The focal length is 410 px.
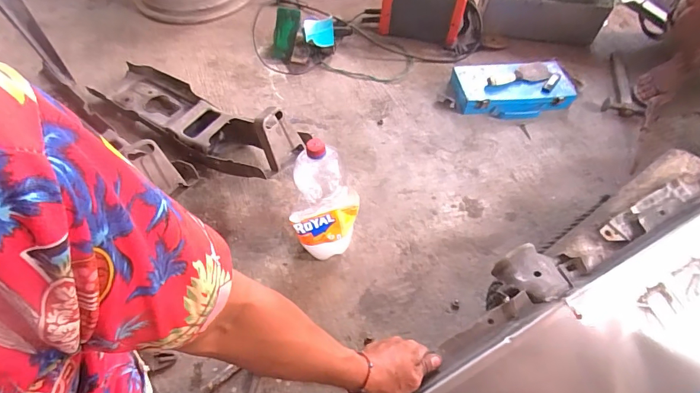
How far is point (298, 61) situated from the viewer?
49.23 inches

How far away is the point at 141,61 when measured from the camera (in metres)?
1.251

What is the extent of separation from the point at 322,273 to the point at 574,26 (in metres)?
1.315

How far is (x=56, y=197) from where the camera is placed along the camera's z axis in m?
0.156

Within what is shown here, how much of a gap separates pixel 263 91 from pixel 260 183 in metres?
0.343

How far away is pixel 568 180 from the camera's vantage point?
109.6 cm

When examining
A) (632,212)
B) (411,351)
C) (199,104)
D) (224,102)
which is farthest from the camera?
(224,102)

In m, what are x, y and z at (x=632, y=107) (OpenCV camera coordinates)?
(0.844, -0.267, 1.293)

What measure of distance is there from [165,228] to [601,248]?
75.6 cm

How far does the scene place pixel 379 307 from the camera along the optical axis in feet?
2.692

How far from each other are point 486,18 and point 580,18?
1.056 ft

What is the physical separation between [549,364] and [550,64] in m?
1.032

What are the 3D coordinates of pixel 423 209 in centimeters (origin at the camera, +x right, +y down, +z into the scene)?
(17.0, 3.1, 97.7)

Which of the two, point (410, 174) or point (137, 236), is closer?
point (137, 236)

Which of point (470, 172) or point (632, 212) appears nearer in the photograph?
point (632, 212)

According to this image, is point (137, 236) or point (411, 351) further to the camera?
point (411, 351)

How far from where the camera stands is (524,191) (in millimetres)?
1054

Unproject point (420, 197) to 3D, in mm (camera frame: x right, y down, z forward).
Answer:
(166, 4, 995)

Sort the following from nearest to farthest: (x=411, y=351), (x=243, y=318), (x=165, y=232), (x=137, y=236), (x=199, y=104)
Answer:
1. (x=137, y=236)
2. (x=165, y=232)
3. (x=243, y=318)
4. (x=411, y=351)
5. (x=199, y=104)

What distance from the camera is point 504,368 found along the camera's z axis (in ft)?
1.938

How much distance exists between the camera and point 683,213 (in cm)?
80.0

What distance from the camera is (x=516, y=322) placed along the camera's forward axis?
634 mm

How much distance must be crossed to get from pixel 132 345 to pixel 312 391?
51.1 centimetres
